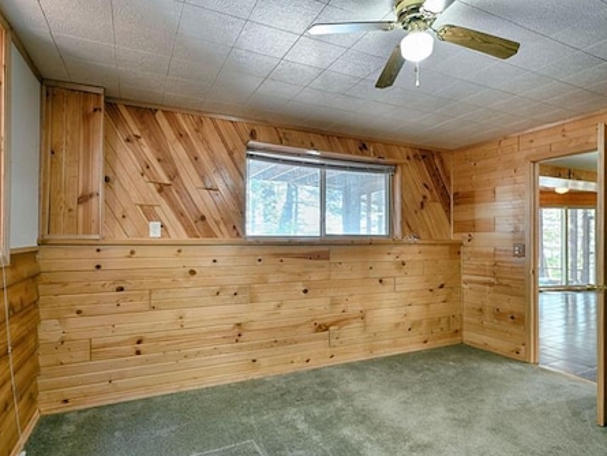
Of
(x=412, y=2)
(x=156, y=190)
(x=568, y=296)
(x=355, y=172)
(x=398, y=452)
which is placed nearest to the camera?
(x=412, y=2)

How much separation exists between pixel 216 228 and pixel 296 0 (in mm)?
2088

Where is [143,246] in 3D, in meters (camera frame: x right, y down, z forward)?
(-1.27, 0.15, 3.11)

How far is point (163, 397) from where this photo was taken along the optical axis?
3.04 m

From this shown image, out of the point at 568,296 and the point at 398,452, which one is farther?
the point at 568,296

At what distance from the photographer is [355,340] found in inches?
154

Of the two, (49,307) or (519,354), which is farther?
(519,354)

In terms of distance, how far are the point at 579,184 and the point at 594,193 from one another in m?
2.28

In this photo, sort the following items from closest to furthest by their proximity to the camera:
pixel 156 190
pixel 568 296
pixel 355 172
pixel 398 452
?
pixel 398 452 → pixel 156 190 → pixel 355 172 → pixel 568 296

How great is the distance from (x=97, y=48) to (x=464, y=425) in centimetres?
335

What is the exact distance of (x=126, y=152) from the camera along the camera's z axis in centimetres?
316

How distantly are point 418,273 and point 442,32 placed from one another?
3.03 meters

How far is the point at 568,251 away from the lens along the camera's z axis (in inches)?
341

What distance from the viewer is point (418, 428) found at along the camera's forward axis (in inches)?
96.0

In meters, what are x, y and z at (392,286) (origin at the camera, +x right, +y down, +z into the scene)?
(1.01, 0.66, 4.13)

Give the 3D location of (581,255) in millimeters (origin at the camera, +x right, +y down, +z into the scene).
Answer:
(6850, 693, 8735)

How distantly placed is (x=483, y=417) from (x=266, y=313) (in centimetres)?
197

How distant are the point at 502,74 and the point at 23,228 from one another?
3274mm

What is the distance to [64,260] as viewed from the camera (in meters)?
2.87

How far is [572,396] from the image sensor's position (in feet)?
9.29

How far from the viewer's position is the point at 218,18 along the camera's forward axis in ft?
6.52

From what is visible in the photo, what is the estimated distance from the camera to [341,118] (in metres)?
3.48

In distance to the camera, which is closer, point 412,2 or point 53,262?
point 412,2
